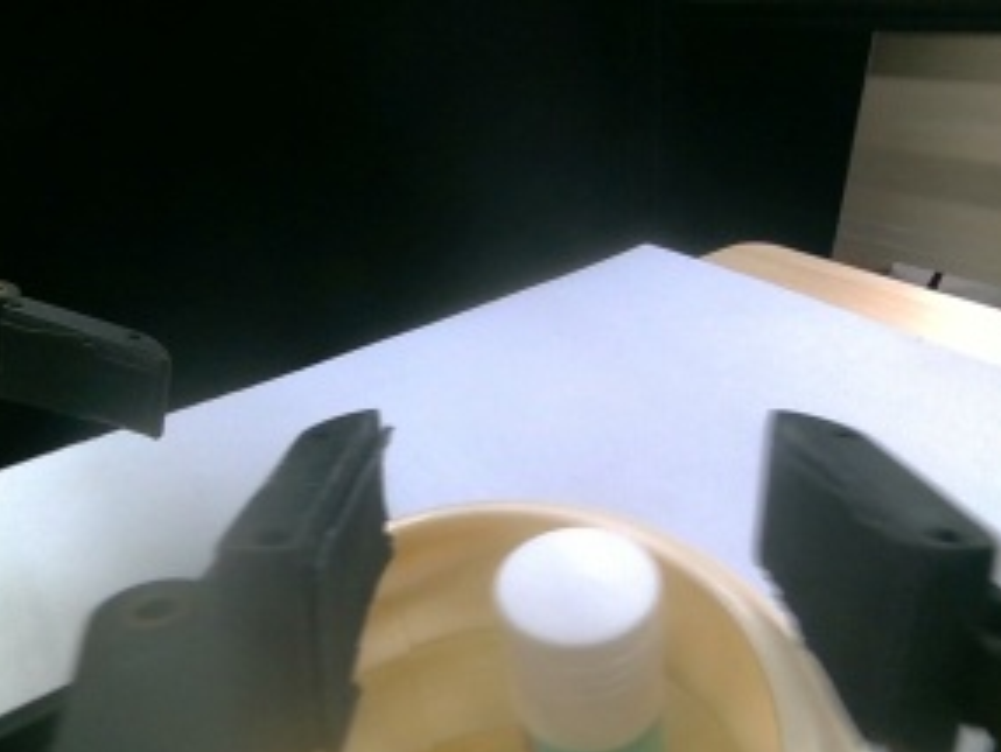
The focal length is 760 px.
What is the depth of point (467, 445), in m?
0.328
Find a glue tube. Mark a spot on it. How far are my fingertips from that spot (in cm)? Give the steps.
Where the fingertips would meet: at (566, 462), depth ≈ 11.2 cm
Glue tube: at (575, 592), depth ≈ 11.2 cm
Ahead = object depth − fingertip depth = 11.2 − 11.2 = 0.0 cm
Right of the fingertips ≈ 0.1 cm
Down from the fingertips ≈ 1.9 cm
Total distance = √(ahead² + right² + down²) = √(0.0² + 0.1² + 1.9²) = 1.9 cm
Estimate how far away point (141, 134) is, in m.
0.897
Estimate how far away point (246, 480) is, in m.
0.322
